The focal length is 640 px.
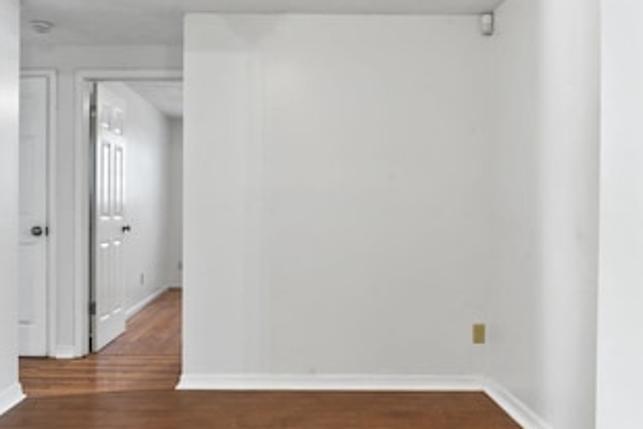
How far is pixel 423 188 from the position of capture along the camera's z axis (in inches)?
150

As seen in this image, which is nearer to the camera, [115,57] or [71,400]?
[71,400]

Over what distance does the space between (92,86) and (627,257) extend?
361cm

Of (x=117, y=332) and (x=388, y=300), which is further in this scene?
(x=117, y=332)

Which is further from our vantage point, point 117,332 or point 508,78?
point 117,332

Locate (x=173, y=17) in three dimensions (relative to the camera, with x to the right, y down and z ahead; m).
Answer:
(-0.89, -1.18, 3.80)

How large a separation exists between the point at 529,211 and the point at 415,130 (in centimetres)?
90

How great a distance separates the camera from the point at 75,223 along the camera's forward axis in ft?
14.5

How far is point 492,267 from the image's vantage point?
3770mm

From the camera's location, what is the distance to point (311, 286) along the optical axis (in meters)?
3.76

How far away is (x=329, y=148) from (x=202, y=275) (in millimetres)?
1055

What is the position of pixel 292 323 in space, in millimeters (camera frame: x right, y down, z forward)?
(-178, 645, 3752)

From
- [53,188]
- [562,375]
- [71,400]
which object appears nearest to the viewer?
[562,375]

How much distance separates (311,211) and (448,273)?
89 cm

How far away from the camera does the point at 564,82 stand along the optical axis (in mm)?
2841

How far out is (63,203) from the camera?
444 cm

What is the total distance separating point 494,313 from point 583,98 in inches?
58.0

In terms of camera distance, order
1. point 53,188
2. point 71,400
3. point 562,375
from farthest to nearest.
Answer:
point 53,188 > point 71,400 > point 562,375

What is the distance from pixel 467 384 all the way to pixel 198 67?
7.98 feet

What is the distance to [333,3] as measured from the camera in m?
3.57

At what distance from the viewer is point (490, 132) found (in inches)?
150

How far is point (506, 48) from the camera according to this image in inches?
141

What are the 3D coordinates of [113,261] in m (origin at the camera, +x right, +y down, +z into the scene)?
(-1.68, 0.38, 5.05)
